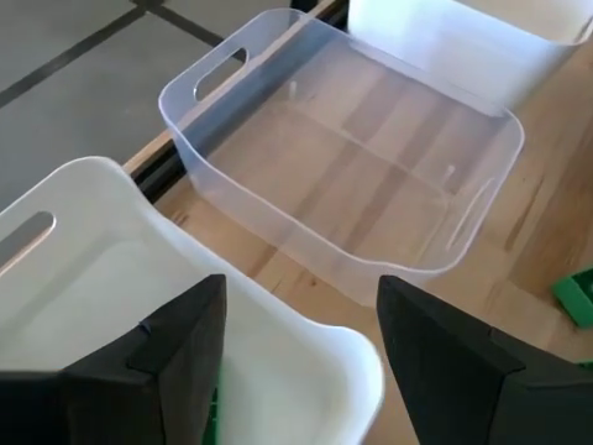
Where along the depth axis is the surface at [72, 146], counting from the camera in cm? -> ~139.5 cm
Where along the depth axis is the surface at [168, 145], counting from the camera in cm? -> ~30.3 cm
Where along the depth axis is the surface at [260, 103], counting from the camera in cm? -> ~34.6 cm
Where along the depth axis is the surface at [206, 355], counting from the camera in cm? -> ~8.1 cm
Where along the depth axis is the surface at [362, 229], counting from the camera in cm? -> ~29.8 cm
